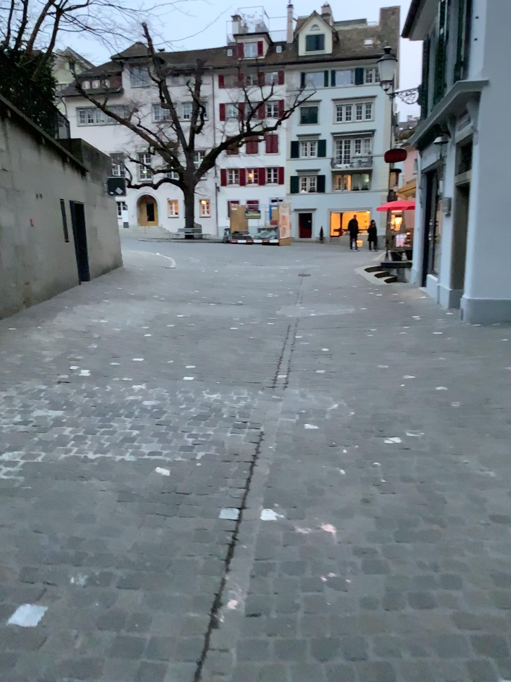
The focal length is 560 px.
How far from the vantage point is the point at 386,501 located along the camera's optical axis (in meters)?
2.71

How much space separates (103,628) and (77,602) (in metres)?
0.19

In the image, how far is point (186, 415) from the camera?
13.2 feet

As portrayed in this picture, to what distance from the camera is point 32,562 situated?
2270mm

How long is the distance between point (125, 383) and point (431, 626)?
344cm

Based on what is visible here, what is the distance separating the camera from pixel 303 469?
3137mm

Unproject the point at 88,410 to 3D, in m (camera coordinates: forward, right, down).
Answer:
(4.13, -1.22, 0.56)

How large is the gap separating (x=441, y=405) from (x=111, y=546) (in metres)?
2.58

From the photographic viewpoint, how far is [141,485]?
9.70 ft

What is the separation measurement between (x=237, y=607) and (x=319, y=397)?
252 centimetres

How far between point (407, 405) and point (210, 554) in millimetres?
2214

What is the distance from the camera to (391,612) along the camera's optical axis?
1.94 metres

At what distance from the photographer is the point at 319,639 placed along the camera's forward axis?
6.02 ft

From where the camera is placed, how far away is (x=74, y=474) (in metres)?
3.07

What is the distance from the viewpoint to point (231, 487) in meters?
2.94

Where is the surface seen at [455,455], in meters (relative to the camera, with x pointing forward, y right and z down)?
(3.15, 1.12, 0.68)

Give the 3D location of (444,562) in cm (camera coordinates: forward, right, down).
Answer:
(219, 74, 89)

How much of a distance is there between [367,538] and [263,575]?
0.50 m
